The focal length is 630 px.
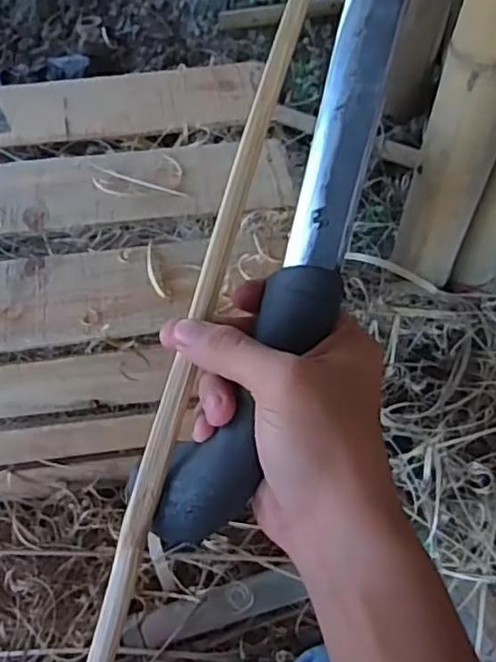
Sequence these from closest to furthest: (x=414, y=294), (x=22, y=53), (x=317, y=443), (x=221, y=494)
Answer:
(x=317, y=443) → (x=221, y=494) → (x=414, y=294) → (x=22, y=53)

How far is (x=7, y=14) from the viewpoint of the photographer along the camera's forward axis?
4.424ft

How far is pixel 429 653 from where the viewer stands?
0.251 meters

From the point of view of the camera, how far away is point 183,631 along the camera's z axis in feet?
2.121

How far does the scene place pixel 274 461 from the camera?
25.9 cm

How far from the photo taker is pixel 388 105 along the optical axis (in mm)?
1211

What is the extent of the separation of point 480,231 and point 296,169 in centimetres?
37.9

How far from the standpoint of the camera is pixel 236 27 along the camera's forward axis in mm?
1342

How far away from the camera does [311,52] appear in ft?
4.215

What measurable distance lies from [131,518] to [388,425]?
0.520 metres

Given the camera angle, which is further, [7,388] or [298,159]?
[298,159]

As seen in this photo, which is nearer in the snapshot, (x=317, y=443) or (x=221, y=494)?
(x=317, y=443)

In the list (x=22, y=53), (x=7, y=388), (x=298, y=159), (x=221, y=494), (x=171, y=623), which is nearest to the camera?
(x=221, y=494)

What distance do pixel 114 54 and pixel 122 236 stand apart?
90.0cm

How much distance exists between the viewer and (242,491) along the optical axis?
11.04 inches

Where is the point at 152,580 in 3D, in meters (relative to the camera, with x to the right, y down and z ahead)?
(-0.108, 0.277, 0.685)

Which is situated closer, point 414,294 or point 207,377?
point 207,377

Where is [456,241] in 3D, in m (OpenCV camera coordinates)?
(0.275, -0.119, 0.886)

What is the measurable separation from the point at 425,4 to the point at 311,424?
1.045 meters

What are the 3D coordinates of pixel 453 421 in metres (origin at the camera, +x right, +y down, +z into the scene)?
(0.247, 0.111, 0.797)

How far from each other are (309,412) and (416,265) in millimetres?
690

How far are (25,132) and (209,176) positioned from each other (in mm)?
204

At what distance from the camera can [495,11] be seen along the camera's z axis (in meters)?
0.615
